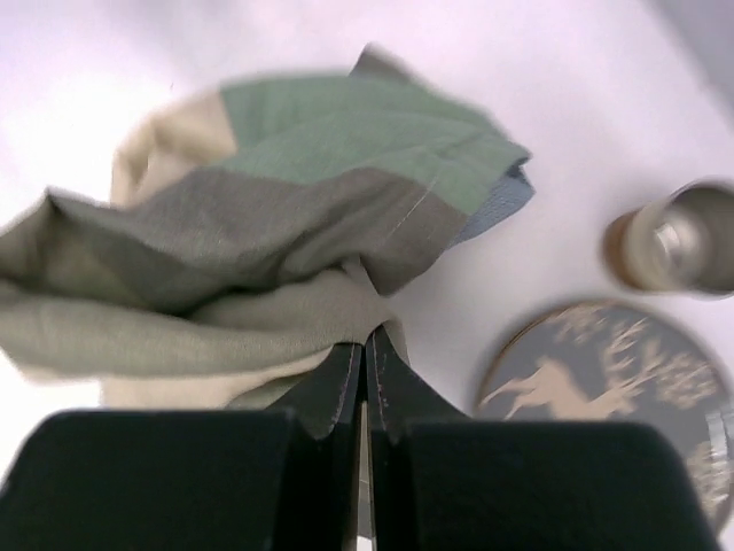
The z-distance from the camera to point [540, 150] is 378 mm.
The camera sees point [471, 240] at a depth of 370 mm.
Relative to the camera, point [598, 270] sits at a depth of 370 mm.
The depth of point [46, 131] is 373 mm.
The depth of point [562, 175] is 377 mm.
